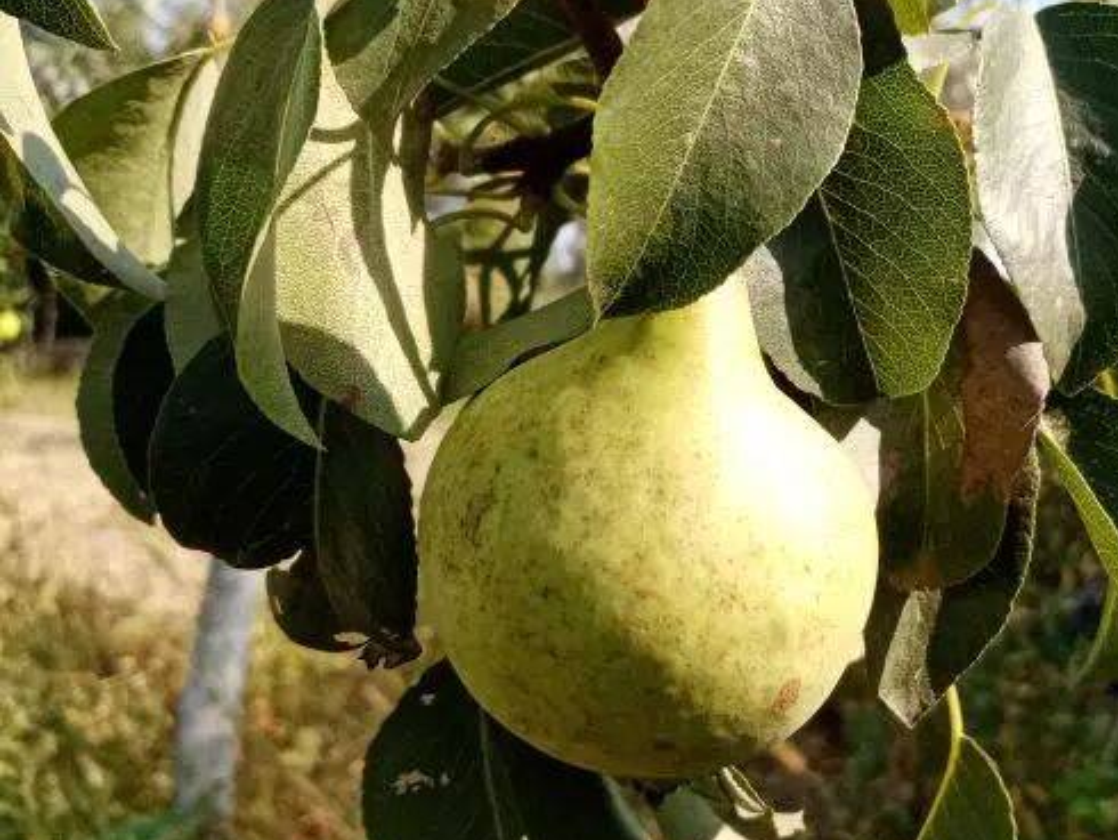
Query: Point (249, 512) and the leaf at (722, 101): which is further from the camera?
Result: point (249, 512)
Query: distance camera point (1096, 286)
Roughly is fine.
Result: 39 cm
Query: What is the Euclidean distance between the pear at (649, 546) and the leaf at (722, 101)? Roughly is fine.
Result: 7 cm
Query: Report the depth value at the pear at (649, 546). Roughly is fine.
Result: 39 cm
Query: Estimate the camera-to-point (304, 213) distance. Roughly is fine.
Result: 40 cm
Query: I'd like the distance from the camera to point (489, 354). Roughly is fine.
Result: 43 cm
